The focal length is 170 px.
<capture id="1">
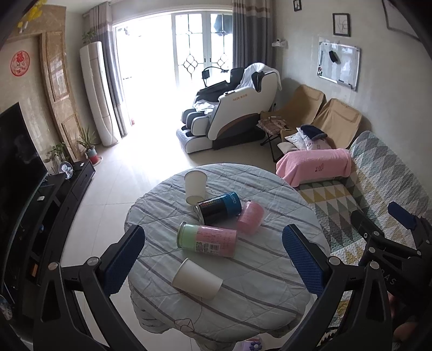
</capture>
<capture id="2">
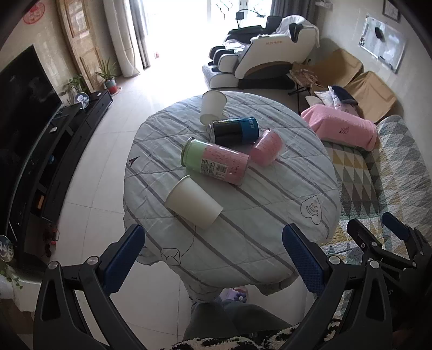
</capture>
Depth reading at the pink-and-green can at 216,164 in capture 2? Roughly 32 cm from the viewpoint.
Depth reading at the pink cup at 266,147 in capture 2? 34 cm from the camera.
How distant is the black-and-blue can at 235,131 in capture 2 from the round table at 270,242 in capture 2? About 25 cm, straight-line.
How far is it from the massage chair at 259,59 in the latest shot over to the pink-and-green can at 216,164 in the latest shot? Estimated: 166 cm.
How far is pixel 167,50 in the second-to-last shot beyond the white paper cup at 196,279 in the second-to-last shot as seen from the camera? Around 191 cm deeper.
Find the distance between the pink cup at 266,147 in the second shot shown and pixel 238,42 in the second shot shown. The distance is about 199 cm.
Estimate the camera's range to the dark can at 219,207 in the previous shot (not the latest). Estimated at 42 cm.
